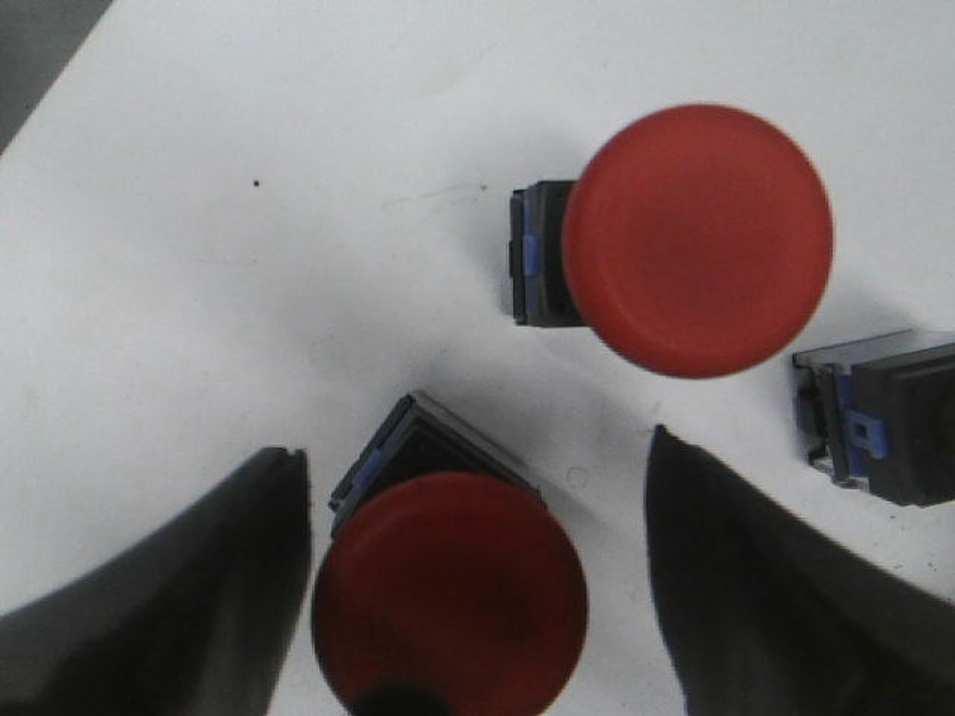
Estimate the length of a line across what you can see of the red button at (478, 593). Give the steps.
Physical span ~ 3.8 cm
Opposite edges: (315, 593), (587, 593)
Apparent span = 587 - 315 = 272 px
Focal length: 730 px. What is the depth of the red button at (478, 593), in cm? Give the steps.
Depth = focal length * physical span / apparent span = 730 * 3.8 / 272 = 10.2 cm
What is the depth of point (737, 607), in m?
0.09
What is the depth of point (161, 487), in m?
0.17
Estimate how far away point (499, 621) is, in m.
0.10
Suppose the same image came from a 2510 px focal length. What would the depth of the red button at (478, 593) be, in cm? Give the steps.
Depth = focal length * physical span / apparent span = 2510 * 3.8 / 272 = 35.1 cm
